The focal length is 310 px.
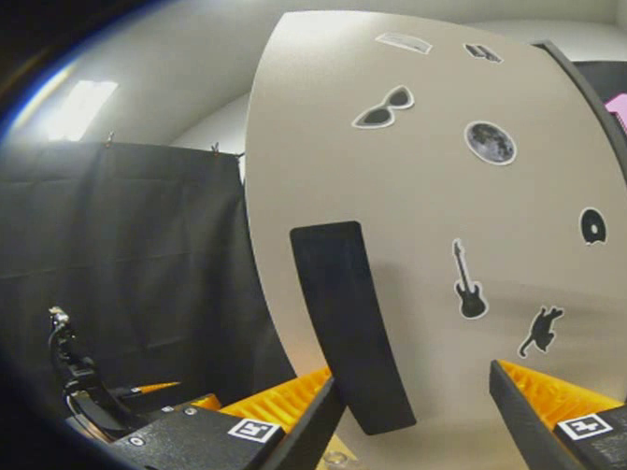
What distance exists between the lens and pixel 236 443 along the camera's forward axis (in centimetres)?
6.3

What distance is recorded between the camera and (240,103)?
154.3cm

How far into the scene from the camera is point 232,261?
0.81 metres

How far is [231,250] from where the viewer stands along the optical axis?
82.2 centimetres

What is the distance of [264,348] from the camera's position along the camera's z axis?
790 mm

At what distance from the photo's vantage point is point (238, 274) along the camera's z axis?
820 millimetres

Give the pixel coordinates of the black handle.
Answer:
(349, 321)
